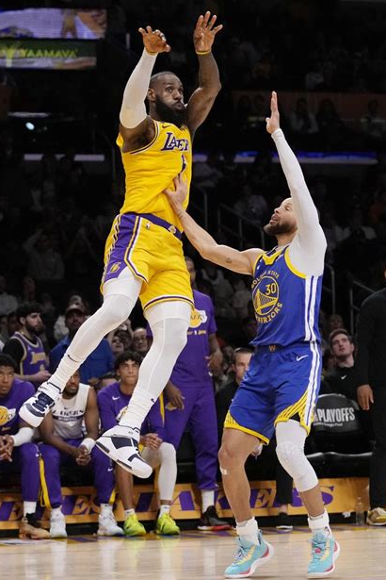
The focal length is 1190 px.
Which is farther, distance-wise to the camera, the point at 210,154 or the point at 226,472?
the point at 210,154

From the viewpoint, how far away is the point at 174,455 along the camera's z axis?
10654 mm

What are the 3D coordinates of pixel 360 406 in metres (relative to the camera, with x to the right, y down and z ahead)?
(1.57, 1.09, 11.20)

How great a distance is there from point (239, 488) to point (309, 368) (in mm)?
885

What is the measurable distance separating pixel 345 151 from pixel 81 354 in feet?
45.3

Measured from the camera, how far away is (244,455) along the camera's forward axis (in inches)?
293

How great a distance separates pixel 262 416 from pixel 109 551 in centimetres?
226

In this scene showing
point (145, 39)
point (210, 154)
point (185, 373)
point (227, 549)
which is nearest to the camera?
point (145, 39)

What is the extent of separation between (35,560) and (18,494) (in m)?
2.15

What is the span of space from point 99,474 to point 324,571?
12.1 feet

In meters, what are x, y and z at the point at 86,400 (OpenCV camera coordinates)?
(-0.97, 0.99, 10.77)

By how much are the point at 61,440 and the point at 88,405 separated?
43cm

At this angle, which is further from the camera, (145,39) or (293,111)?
(293,111)

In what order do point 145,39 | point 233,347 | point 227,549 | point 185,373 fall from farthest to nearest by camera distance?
point 233,347 → point 185,373 → point 227,549 → point 145,39

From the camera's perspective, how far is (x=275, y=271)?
7.53m

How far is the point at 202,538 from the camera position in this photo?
1006 cm

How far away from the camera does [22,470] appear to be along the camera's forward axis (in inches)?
403

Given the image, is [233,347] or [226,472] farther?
[233,347]

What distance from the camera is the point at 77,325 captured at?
11459mm

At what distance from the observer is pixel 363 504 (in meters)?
11.6

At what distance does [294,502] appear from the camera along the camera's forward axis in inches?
448

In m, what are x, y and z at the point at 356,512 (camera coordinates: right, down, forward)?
(1.58, 2.15, 11.60)

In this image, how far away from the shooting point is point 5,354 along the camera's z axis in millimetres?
10568
